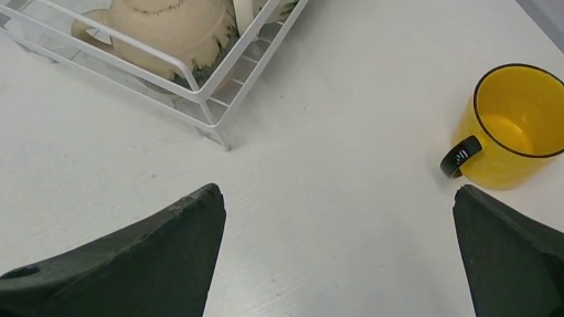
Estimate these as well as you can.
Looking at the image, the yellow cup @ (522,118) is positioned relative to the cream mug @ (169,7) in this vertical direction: down.
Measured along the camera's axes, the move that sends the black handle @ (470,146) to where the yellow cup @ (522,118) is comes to 7.2 cm to the right, 2.6 cm up and 7.1 cm forward.
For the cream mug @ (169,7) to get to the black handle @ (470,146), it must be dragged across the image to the right.
